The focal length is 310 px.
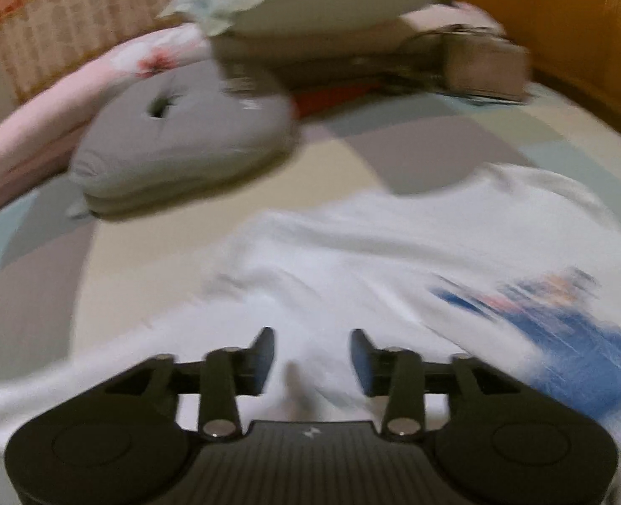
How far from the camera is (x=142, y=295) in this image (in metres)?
0.254

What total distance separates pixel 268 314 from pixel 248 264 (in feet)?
0.189

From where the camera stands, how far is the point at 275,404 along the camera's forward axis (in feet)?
0.584

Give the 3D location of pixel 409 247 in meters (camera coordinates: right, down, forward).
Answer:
(0.084, -0.005, 0.256)

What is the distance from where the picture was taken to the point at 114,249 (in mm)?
302

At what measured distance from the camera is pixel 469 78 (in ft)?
1.630

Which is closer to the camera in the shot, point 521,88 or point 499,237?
point 499,237

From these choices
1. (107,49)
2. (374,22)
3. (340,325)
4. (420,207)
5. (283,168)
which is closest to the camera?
(340,325)

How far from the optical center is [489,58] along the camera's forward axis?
1.526ft

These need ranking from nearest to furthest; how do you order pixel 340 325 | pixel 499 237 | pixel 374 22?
pixel 340 325 → pixel 499 237 → pixel 374 22

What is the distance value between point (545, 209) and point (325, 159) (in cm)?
26.3

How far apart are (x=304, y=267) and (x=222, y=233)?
0.324 ft

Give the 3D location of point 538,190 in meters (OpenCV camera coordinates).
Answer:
(0.256, -0.072, 0.279)

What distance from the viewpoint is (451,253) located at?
0.246 metres

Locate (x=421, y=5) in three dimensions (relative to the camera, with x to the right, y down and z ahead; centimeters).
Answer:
(19.7, -44.4, 40.4)

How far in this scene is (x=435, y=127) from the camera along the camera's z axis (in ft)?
1.355

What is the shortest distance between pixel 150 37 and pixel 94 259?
1.508ft

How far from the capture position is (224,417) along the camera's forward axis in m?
0.063

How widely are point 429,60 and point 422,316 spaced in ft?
1.915

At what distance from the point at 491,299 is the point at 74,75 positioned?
2.496 feet

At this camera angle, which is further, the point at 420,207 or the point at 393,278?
the point at 420,207

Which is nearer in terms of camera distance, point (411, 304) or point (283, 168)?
point (411, 304)

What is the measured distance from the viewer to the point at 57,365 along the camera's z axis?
203 mm
